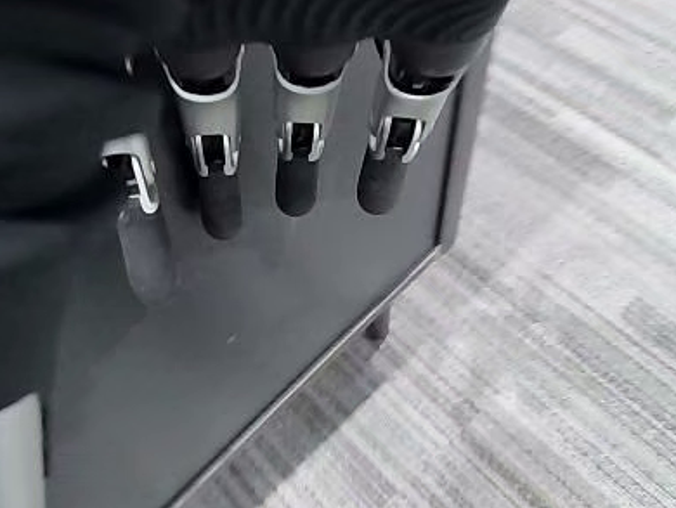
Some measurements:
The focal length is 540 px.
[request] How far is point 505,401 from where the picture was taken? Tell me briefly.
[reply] 57 cm, roughly.
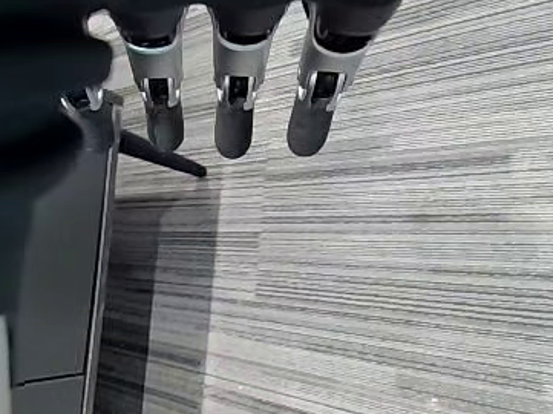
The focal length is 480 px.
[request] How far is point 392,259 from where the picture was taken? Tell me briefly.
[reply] 65 cm, roughly.
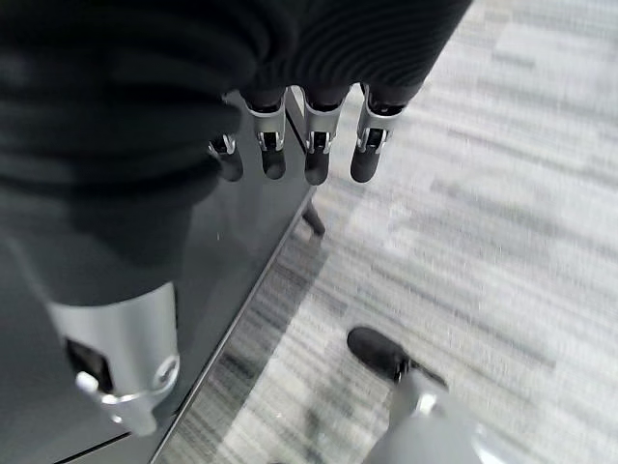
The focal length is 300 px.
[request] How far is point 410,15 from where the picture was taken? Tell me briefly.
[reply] 7 cm, roughly.
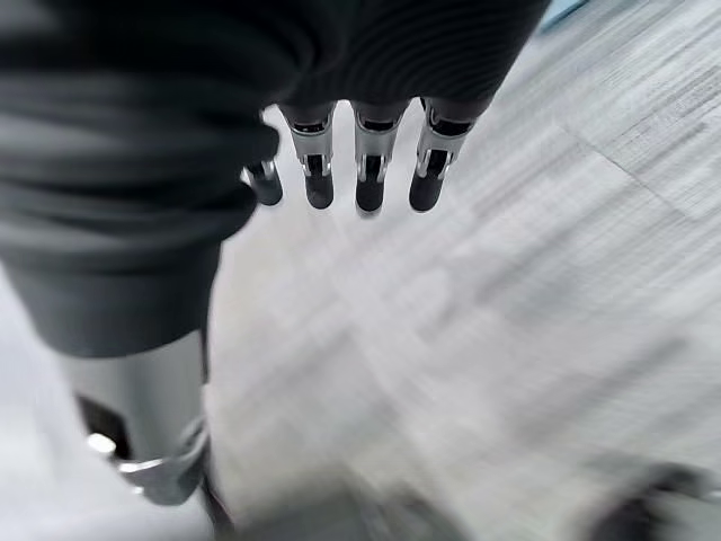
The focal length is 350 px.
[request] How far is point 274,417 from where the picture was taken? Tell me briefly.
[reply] 77 cm, roughly.
